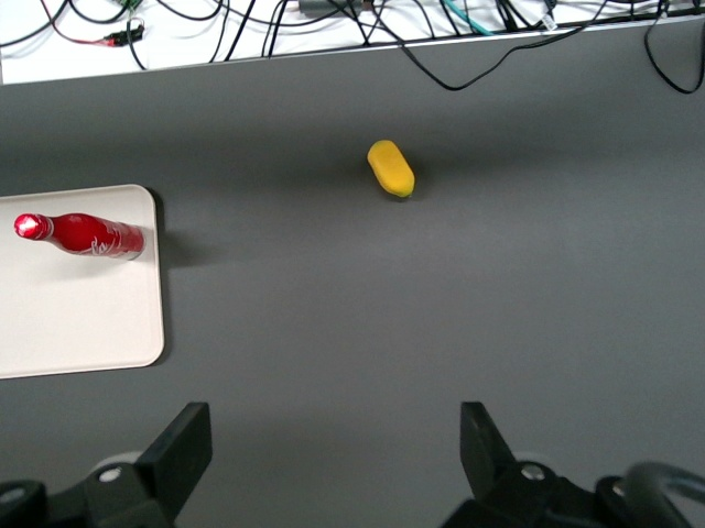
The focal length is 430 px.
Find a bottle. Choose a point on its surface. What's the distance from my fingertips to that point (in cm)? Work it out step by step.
Where the fingertips would meet: at (331, 410), depth ~ 15.5 cm
Bottle: at (79, 233), depth ~ 49.9 cm
Ahead = object depth - fingertip depth = 49.9 - 15.5 = 34.4 cm
Right of the fingertips ~ -32.0 cm
Down from the fingertips ~ -9.0 cm
Distance = sqrt(ahead**2 + right**2 + down**2) = sqrt(34.4**2 + (-32.0)**2 + (-9.0)**2) = 47.8 cm
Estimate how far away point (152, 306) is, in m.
0.618
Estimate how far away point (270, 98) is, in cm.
63.3
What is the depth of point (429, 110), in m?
0.628
